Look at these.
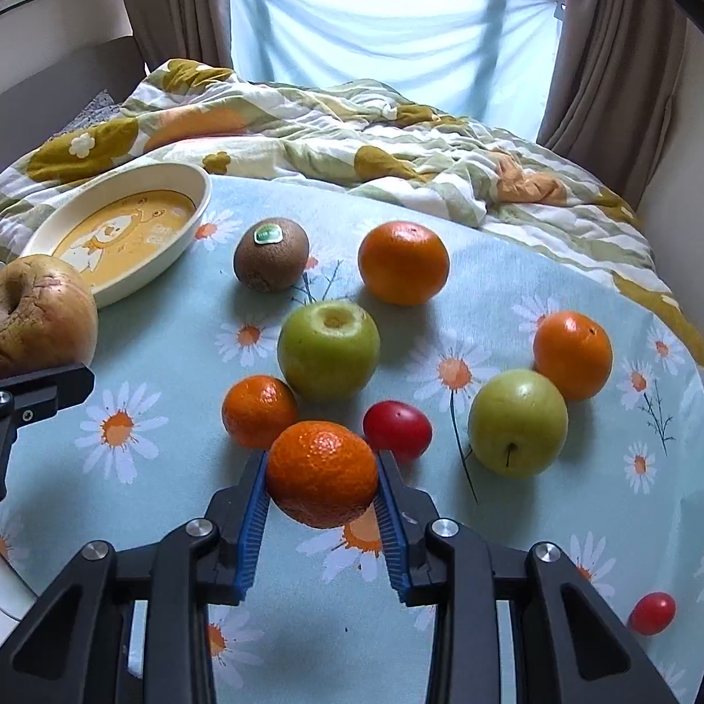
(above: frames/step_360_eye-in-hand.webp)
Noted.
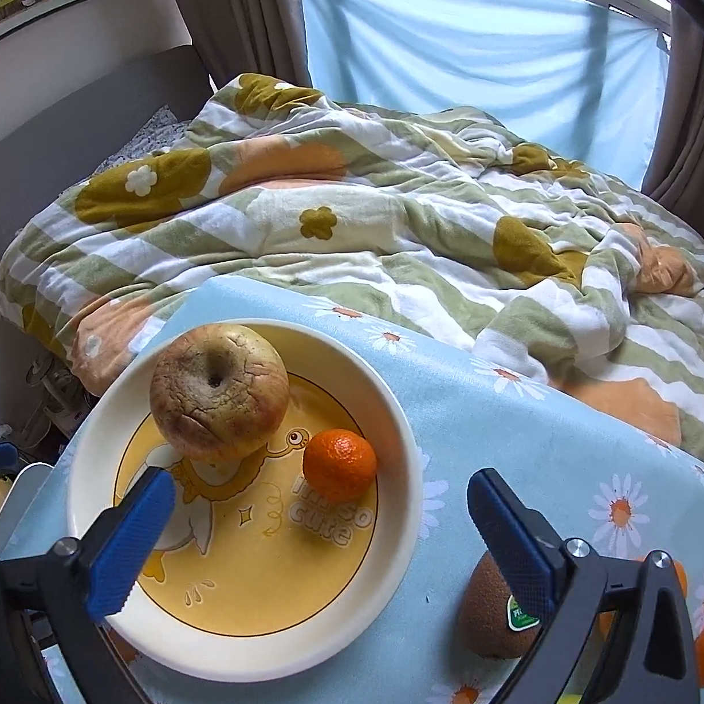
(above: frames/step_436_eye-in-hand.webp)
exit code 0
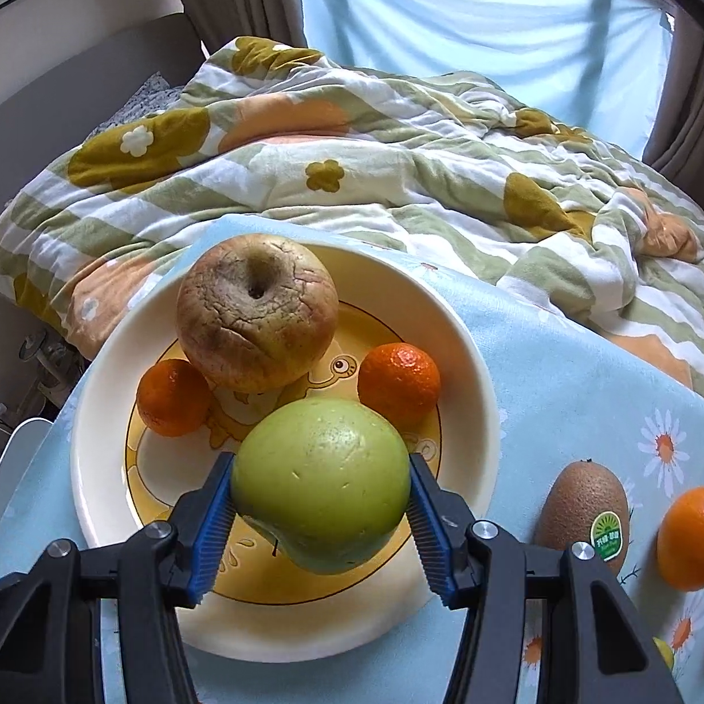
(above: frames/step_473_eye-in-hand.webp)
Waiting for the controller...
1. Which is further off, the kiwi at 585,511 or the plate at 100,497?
the plate
